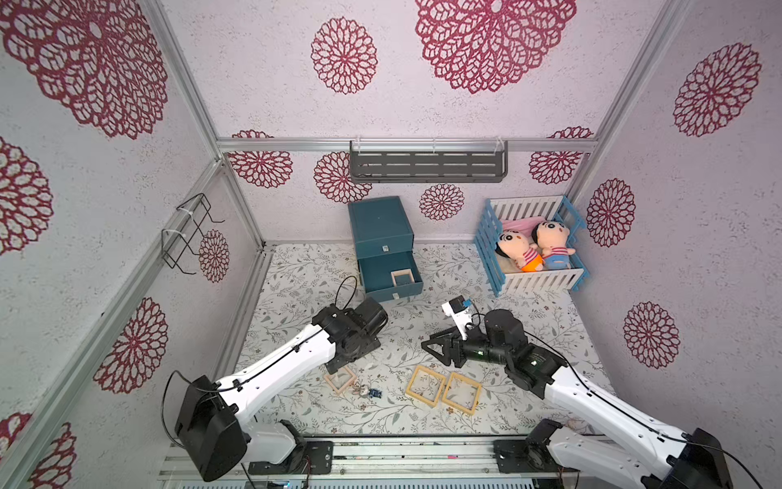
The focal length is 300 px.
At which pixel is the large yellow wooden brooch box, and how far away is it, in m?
(427, 385), 0.875 m
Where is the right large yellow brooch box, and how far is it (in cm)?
(460, 391), 86.3 cm
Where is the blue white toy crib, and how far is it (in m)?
(529, 243), 1.080 m
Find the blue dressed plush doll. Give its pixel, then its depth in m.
(550, 236), 1.041 m
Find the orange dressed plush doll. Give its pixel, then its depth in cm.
(526, 256), 104.3 cm
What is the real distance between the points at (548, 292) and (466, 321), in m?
0.575
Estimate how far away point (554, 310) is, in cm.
103.7
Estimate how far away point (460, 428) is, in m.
0.803
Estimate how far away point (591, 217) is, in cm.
102.4
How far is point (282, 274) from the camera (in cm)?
114.1
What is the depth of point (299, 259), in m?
1.185
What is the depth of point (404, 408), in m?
0.836
